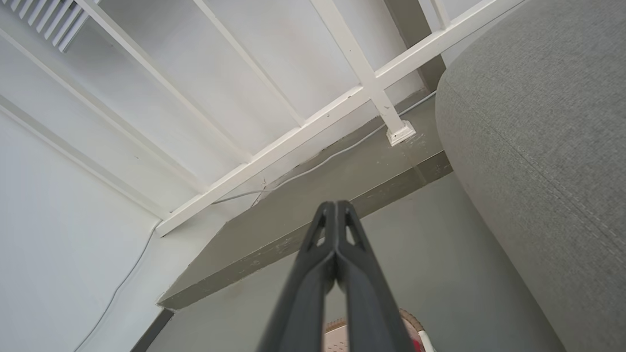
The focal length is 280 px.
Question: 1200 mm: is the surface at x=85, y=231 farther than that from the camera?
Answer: no

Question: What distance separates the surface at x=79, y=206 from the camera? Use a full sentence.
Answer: The surface at x=79, y=206 appears at a camera distance of 846 mm.

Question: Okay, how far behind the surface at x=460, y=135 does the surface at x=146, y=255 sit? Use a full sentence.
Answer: With the surface at x=460, y=135 set to zero depth, the surface at x=146, y=255 sits at 638 mm.

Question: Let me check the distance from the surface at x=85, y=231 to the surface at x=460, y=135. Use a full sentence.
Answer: The actual distance between the surface at x=85, y=231 and the surface at x=460, y=135 is close to 1041 mm.

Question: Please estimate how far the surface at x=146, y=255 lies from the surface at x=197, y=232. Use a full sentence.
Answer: From the surface at x=146, y=255 to the surface at x=197, y=232 it is 179 mm.

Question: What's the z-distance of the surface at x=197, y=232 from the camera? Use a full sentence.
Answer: The distance between the lens and the surface at x=197, y=232 is 1062 mm.

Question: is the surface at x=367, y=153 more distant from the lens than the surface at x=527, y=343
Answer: yes

